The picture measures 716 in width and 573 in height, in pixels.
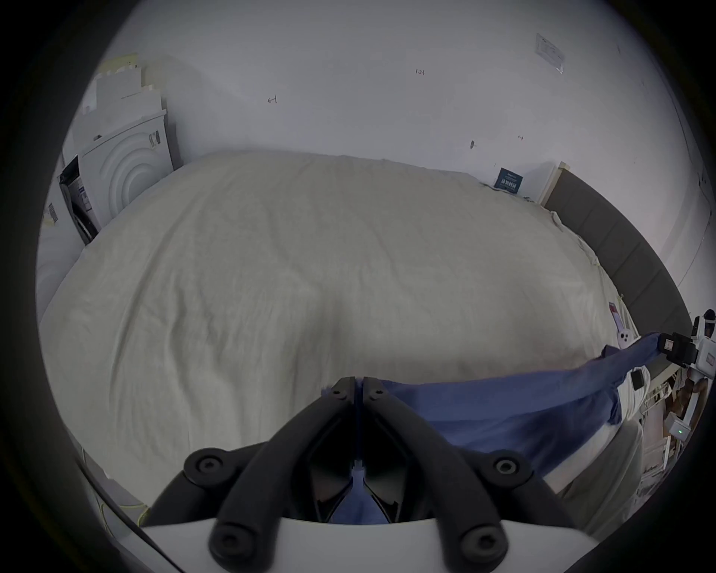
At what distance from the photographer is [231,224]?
37.4 centimetres

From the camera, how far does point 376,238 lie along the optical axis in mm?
393

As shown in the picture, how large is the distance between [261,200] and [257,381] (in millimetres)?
414

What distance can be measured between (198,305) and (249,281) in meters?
0.088

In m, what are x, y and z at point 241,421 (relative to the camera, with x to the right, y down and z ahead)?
(-0.124, 0.142, 0.172)

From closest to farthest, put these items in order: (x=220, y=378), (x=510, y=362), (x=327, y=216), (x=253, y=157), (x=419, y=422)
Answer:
1. (x=419, y=422)
2. (x=220, y=378)
3. (x=510, y=362)
4. (x=327, y=216)
5. (x=253, y=157)

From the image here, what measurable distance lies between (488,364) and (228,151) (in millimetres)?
1297

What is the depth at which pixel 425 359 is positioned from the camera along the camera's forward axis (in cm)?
25.1

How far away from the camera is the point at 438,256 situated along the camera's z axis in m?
0.386

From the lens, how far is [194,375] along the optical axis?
18.9 centimetres

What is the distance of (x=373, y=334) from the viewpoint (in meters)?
0.266

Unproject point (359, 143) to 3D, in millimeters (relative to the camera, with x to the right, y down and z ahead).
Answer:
(3, -671, 843)

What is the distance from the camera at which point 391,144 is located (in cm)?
83.8

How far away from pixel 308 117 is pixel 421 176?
0.581 m

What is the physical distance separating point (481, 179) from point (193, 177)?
1345 millimetres

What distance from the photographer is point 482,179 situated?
3.042 feet

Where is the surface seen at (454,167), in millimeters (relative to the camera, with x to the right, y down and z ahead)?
(488, -613, 900)

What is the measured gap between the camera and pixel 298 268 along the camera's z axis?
0.321m

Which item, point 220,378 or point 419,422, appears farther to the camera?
point 220,378

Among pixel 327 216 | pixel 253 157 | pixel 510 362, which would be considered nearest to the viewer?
pixel 510 362

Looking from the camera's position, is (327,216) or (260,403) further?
(327,216)

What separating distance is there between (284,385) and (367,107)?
104.0 cm

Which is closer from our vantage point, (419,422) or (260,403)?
(419,422)
